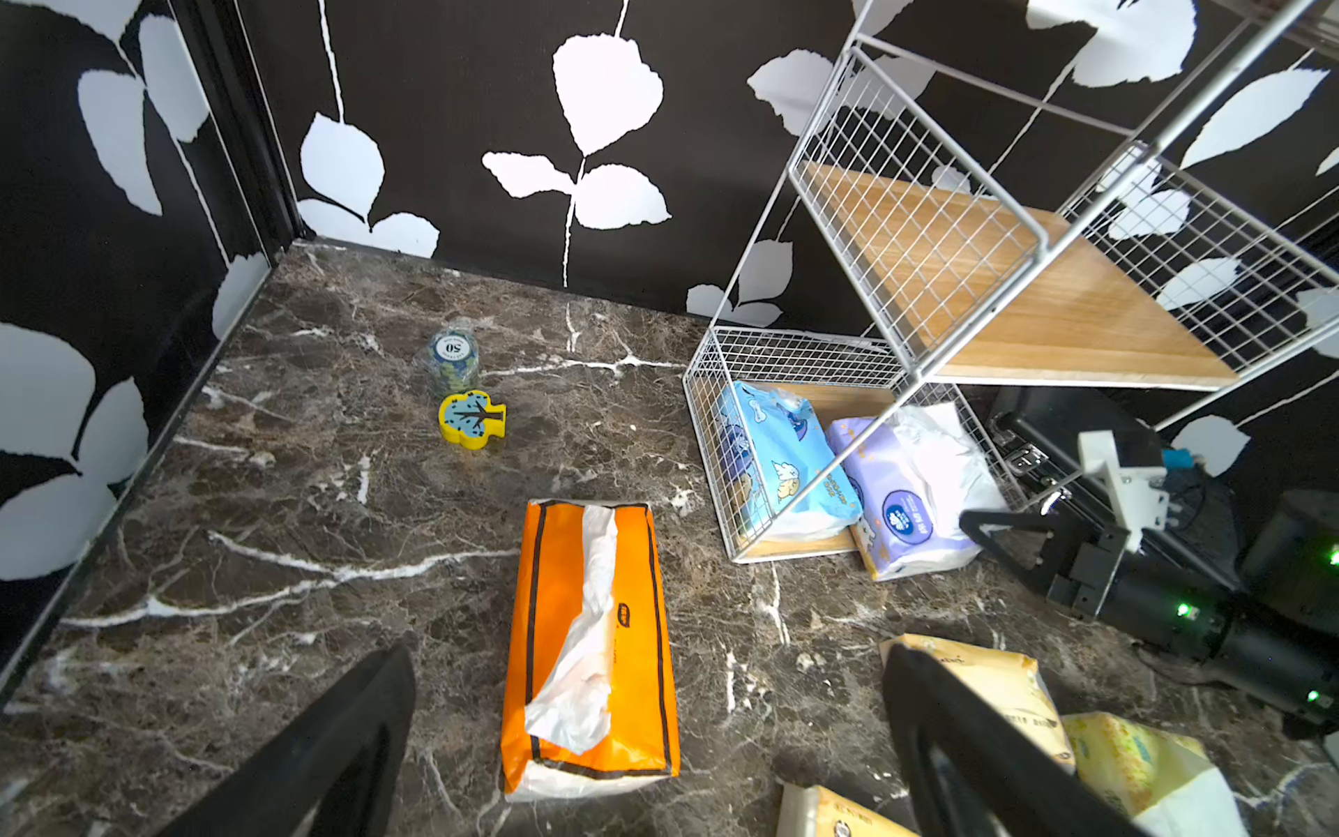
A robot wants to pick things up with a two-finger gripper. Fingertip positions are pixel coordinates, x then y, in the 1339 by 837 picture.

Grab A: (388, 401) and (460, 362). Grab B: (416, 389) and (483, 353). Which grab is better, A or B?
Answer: B

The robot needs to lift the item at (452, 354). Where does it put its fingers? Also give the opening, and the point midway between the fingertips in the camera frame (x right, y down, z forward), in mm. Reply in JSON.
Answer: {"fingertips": [[430, 398], [486, 365]], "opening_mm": 57, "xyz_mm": [-175, -20, 416]}

